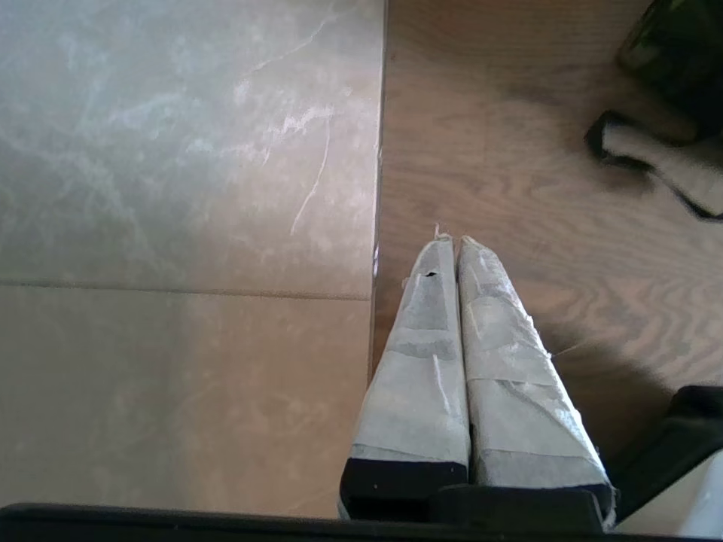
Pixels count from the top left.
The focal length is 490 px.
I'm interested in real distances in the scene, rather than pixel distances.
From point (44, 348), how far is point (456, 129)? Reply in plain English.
Approximately 59.2 cm.

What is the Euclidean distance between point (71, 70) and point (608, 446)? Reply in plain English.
It comes to 83.1 cm.

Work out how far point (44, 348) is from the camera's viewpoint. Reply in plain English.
Point (44, 348) sits about 65.0 cm away.

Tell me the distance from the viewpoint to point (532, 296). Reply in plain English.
About 58.8 cm.

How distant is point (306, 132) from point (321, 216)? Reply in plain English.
Close to 10.8 cm.

